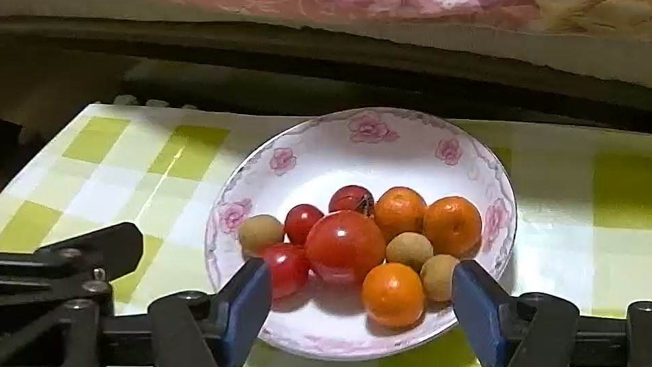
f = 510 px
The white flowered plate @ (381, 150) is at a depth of 34.1 centimeters.
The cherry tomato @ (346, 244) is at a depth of 26.1 centimeters.
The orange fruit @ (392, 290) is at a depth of 24.2 centimeters.
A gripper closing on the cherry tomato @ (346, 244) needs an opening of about 4.0 centimeters.
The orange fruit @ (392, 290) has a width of 3.1 centimeters.
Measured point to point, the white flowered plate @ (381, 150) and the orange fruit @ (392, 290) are 12.0 centimeters apart.
